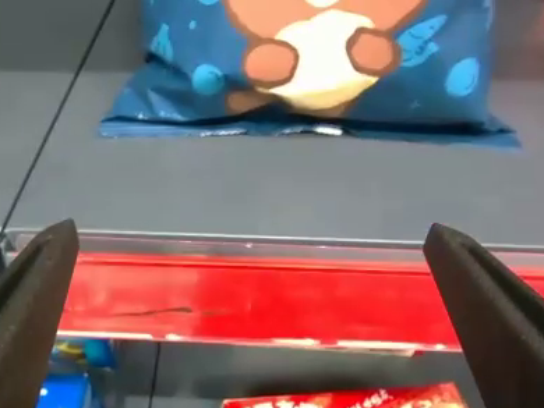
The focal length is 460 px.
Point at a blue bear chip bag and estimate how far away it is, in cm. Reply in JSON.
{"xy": [368, 68], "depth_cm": 20.2}
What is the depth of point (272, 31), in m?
0.20
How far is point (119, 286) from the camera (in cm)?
20.0
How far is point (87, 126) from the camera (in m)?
0.25
